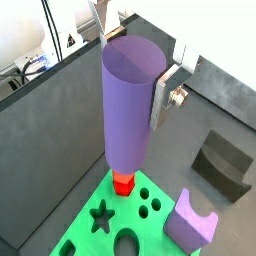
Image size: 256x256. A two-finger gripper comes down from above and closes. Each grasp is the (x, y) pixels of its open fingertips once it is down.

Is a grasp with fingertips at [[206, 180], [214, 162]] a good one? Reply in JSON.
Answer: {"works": true}

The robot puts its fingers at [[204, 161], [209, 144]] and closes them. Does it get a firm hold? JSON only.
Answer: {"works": false, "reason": "finger_hits_object"}

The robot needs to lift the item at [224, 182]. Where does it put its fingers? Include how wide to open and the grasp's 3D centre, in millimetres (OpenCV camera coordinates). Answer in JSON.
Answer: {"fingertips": [[207, 182], [212, 159]], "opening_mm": 57, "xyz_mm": [222, 81, 404]}

